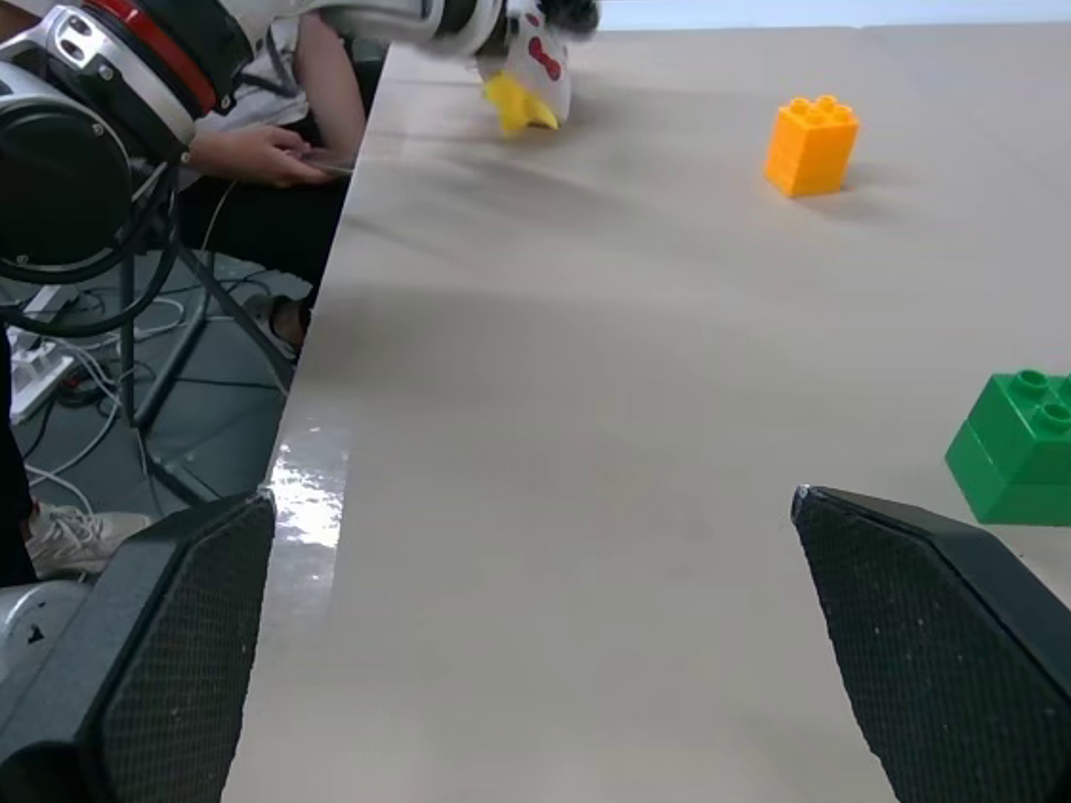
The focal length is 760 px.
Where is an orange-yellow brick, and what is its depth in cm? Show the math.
Location: (814, 130)
Edge pixels: (797, 195), (825, 96)
Apparent span = sqrt((825 - 797)**2 + (195 - 96)**2) = 103 px
Real span ~ 5.1 cm
Distance from the camera = focal length * real span / apparent span = 760 * 5.1 / 103 = 37.6 cm
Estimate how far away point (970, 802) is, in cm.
6.7
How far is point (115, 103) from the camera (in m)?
0.289
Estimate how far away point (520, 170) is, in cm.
43.1
